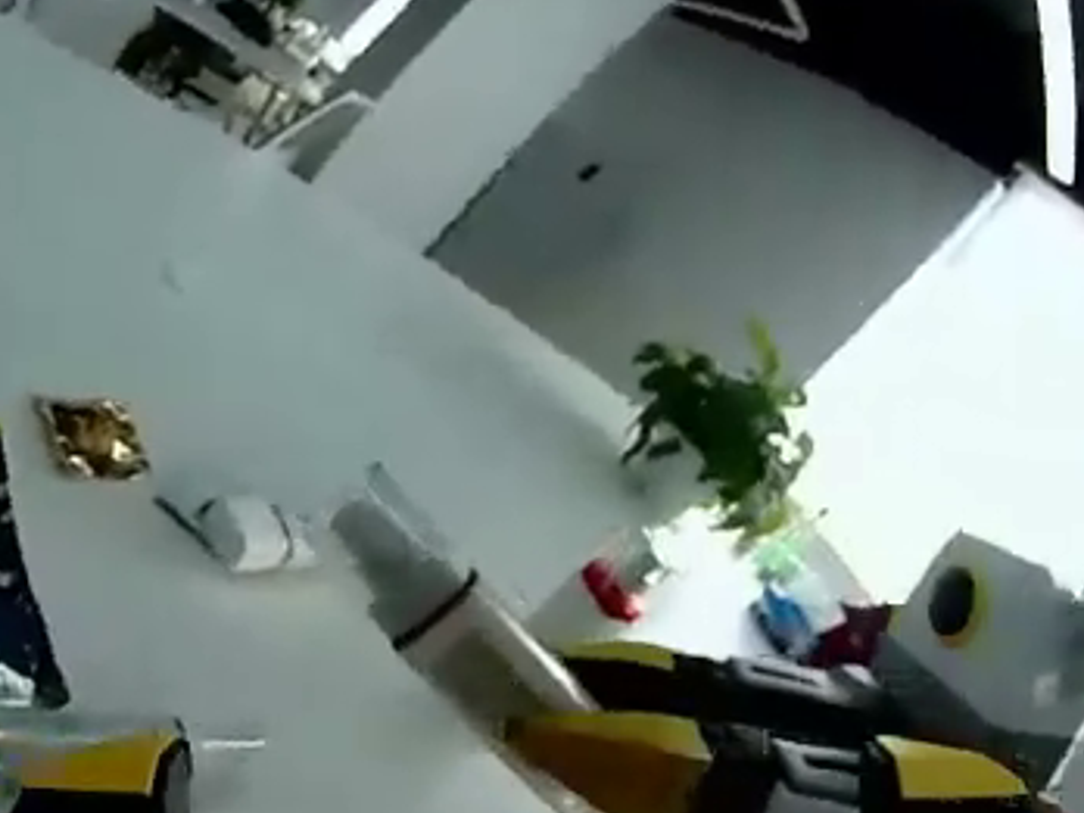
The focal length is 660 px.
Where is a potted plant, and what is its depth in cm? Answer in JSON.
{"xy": [717, 422], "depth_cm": 108.8}
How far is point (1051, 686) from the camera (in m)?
0.137
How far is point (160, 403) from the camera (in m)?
0.388
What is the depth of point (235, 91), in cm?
297.6
